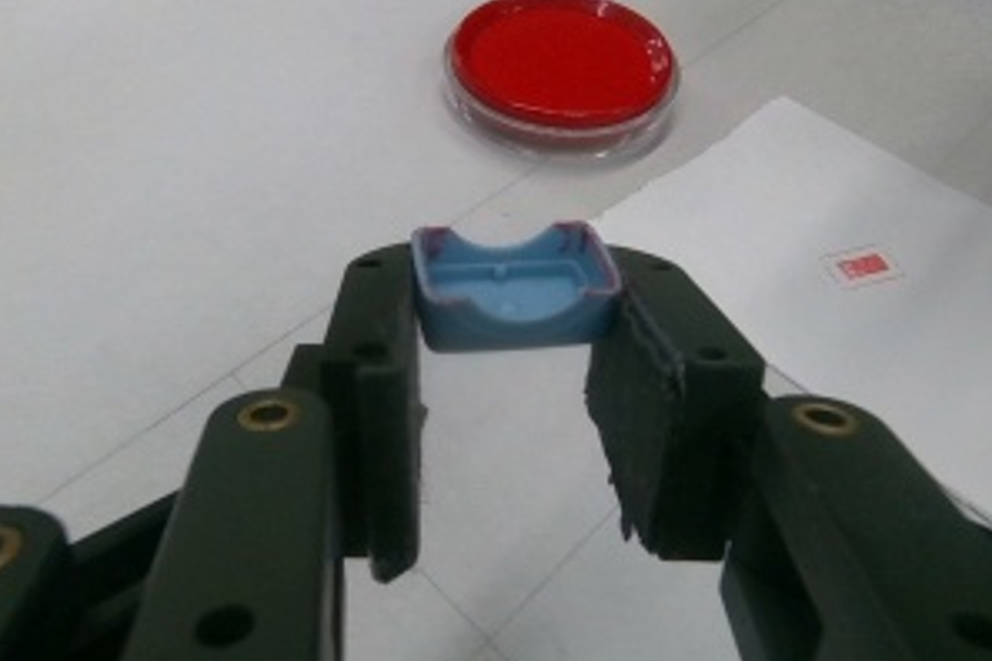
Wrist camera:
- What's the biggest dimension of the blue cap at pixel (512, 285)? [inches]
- 0.9 inches
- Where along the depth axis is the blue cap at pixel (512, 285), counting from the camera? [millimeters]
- 86 millimeters
